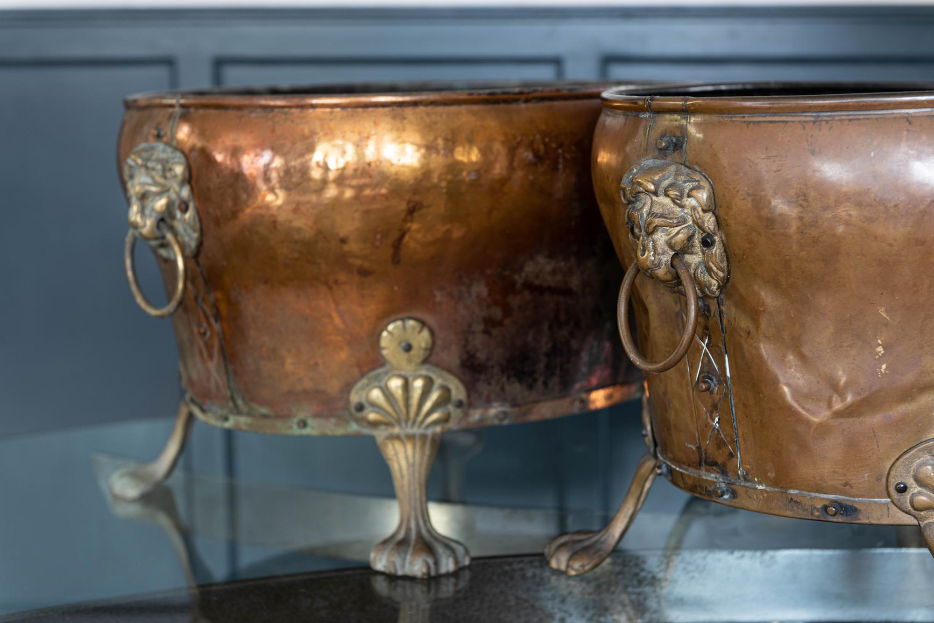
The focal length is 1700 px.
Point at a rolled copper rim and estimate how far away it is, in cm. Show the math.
Location: (366, 96)
Endpoints: (127, 100), (635, 85)
Size in the image = √((635 − 127)² + (100 − 85)²) = 508 px
True size ≈ 38.6 cm
Depth = focal length × true size / size in the image = 1700 × 38.6 / 508 = 129.2 cm
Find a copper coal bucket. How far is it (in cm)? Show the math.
Location: (376, 267)
Endpoints: (130, 218), (612, 315)
Size in the image = √((612 − 130)² + (315 − 218)²) = 492 px
True size ≈ 37.6 cm
Depth = focal length × true size / size in the image = 1700 × 37.6 / 492 = 129.9 cm
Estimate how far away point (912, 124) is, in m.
1.050
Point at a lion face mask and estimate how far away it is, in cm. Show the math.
Location: (674, 225)
Endpoints: (642, 161), (711, 296)
Size in the image = √((711 − 642)² + (296 − 161)²) = 152 px
True size ≈ 9.8 cm
Depth = focal length × true size / size in the image = 1700 × 9.8 / 152 = 109.6 cm
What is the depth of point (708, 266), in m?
1.107
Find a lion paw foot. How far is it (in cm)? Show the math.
Location: (418, 555)
Endpoints: (370, 556), (469, 555)
Size in the image = √((469 − 370)² + (556 − 555)²) = 99 px
True size ≈ 7.7 cm
Depth = focal length × true size / size in the image = 1700 × 7.7 / 99 = 132.2 cm
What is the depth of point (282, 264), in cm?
128.6
